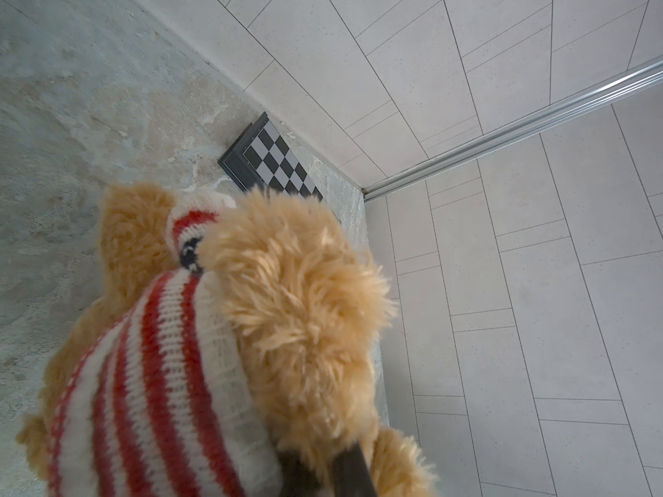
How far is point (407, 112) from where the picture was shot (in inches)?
24.80

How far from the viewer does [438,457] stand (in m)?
0.64

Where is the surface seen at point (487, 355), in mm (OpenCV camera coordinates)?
(360, 233, 632)

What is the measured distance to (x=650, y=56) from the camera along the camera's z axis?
555mm

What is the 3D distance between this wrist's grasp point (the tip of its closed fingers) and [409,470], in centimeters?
3.3

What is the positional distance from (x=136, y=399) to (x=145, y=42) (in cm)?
47.0

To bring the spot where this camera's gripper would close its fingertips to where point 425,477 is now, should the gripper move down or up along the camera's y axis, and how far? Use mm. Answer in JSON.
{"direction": "down", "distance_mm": 19}

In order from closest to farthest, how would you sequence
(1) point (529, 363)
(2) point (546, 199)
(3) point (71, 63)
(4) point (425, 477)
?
(4) point (425, 477)
(3) point (71, 63)
(1) point (529, 363)
(2) point (546, 199)

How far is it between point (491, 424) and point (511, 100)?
662 millimetres

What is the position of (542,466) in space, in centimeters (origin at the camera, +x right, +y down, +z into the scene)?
(42.3, 40.7, 53.9)

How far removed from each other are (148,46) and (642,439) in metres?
0.98

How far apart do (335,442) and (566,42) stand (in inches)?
28.23

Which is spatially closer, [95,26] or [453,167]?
[95,26]

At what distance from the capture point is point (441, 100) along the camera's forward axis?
1.991ft

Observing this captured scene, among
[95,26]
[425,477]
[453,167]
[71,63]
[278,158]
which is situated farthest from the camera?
[453,167]

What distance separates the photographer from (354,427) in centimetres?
7.2

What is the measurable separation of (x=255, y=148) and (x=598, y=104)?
71.8cm

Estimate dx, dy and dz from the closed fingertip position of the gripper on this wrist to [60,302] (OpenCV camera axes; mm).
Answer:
(-240, -11, 150)

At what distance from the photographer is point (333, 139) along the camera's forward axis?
0.68m

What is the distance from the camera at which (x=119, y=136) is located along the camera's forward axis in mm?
321

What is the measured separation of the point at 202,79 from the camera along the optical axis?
1.456 feet

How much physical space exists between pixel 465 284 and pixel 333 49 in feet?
1.83

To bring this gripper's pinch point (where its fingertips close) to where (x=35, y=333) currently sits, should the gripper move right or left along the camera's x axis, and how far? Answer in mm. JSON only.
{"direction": "left", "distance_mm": 246}

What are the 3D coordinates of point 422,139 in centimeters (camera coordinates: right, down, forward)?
(22.5, -25.0, 71.1)

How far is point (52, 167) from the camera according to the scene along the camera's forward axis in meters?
0.26

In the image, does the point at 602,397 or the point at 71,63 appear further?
the point at 602,397

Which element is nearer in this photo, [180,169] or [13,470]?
[13,470]
